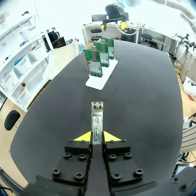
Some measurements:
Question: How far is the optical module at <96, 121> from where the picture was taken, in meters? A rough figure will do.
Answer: 0.11 m

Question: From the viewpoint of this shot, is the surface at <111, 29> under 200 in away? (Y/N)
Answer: Y

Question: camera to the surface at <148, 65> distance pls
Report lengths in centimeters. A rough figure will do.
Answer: 41 cm

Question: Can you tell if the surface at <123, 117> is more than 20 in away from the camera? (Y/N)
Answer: N

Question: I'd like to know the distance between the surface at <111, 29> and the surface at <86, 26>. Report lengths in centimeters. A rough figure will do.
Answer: 94 cm

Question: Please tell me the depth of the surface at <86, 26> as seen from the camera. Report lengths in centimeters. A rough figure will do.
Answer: 204 cm

